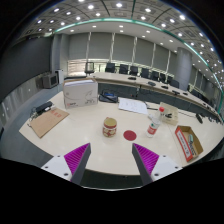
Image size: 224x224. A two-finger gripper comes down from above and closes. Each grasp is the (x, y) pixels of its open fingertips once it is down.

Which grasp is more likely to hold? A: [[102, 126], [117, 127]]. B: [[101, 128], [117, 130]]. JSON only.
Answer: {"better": "A", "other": "slips"}

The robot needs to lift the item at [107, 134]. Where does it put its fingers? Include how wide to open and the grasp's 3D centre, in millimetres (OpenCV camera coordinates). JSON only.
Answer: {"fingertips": [[102, 126], [117, 128]], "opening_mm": 90, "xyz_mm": [-17, 99, 530]}

